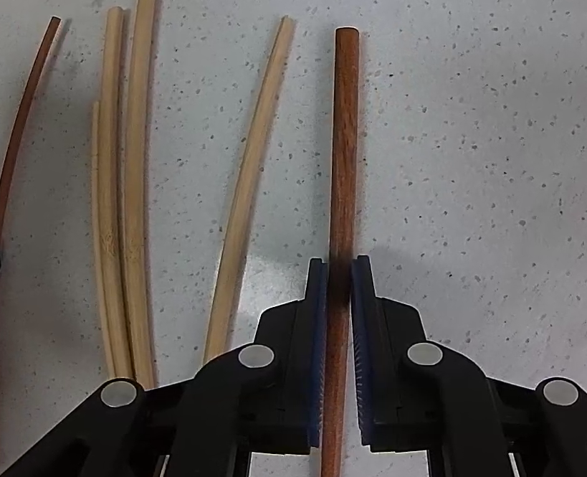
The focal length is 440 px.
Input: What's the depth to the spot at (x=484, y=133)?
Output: Around 122 mm.
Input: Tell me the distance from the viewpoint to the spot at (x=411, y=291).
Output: About 131 mm.
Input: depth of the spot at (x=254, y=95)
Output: Maybe 143 mm.
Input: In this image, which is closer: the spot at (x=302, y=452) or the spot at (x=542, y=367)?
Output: Pretty sure it's the spot at (x=302, y=452).
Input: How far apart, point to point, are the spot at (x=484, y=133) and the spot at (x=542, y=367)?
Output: Approximately 77 mm.
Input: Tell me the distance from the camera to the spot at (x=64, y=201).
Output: 168 mm, roughly.
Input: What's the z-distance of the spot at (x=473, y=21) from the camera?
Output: 121 mm from the camera.
